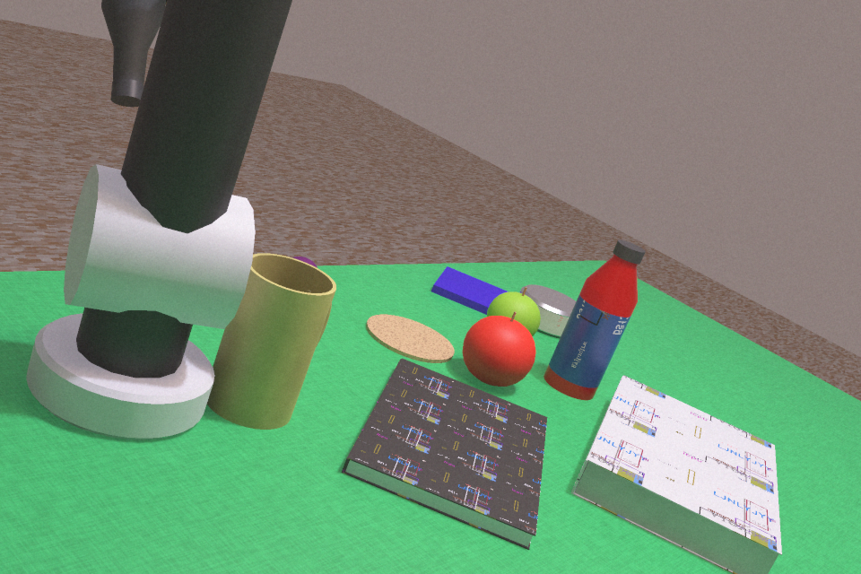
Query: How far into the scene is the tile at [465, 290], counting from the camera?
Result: roughly 1.182 metres
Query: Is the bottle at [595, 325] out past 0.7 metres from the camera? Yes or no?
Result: yes
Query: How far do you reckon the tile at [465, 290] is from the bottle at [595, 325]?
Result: roughly 0.238 metres
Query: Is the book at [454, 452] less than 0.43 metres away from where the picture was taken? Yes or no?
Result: no
